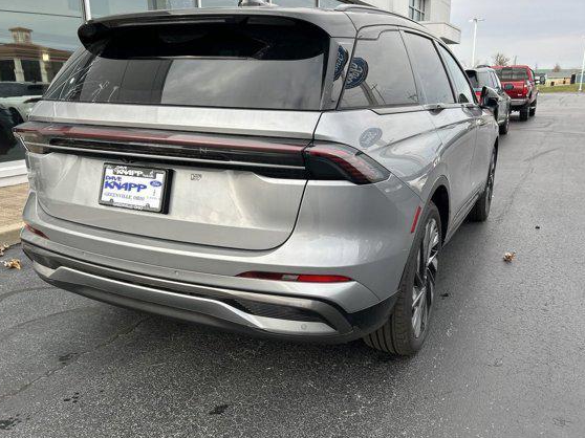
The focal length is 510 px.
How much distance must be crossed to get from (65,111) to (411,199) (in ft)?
5.66

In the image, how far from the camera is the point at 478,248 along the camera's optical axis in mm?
4701

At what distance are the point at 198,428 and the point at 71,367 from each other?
0.94 metres

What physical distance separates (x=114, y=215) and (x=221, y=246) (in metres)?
0.57

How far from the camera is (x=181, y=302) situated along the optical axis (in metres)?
2.23

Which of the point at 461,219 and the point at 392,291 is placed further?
the point at 461,219

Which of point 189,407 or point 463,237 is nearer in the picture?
point 189,407

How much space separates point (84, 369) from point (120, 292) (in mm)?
708

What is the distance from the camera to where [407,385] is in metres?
2.63

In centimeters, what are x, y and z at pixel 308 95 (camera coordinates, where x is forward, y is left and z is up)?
(207, -7, 50)

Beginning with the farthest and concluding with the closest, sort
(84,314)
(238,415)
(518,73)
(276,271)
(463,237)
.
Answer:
(518,73) → (463,237) → (84,314) → (238,415) → (276,271)

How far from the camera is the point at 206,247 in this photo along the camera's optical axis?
2.16 meters

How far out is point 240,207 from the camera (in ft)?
6.79

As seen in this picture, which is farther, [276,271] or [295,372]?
[295,372]

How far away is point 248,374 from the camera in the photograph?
274 centimetres

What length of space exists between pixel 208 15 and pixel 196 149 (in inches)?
25.9

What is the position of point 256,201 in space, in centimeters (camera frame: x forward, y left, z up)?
(204, 14, 7)

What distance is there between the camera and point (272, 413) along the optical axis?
2.44 metres

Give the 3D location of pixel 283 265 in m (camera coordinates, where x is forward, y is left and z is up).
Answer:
(2.03, 0.04, -0.19)

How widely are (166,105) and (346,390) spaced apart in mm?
1650

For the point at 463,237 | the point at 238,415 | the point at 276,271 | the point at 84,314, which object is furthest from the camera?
the point at 463,237

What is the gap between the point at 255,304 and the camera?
6.86 feet

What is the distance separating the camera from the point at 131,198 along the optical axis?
7.46 ft
